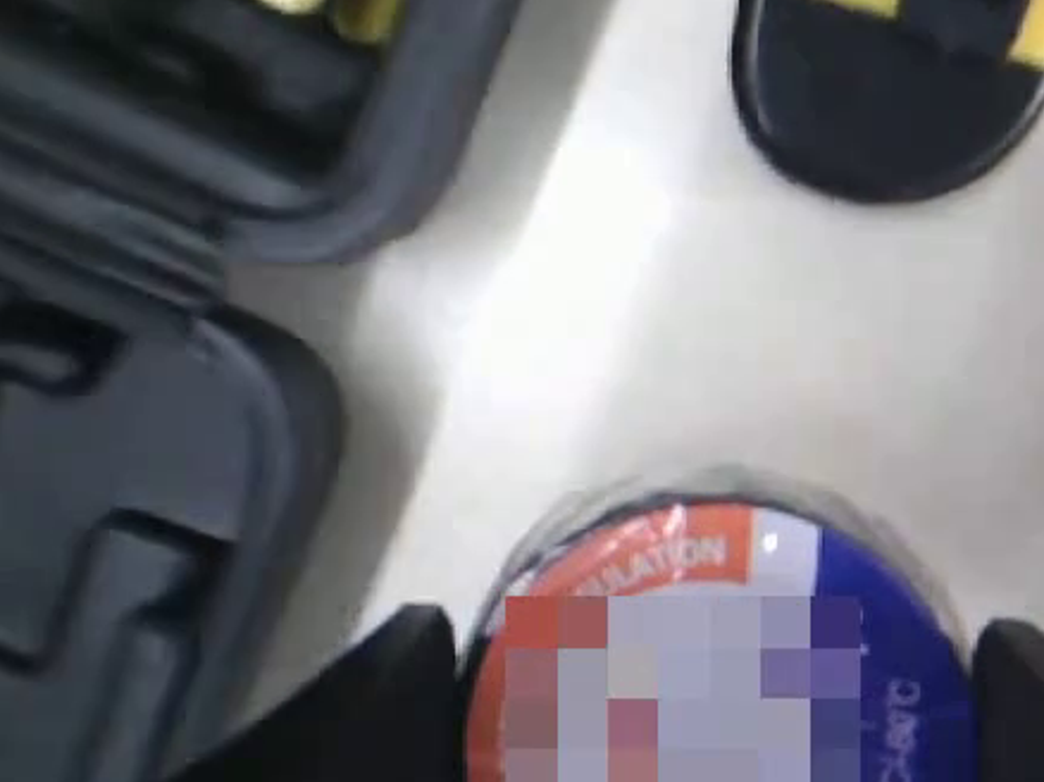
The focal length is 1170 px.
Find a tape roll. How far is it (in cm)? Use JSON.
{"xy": [725, 740], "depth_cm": 11.5}
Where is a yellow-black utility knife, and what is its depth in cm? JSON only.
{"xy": [902, 34], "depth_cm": 13.3}
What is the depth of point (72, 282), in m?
0.12
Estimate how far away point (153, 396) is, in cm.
14.6
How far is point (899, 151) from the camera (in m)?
0.14
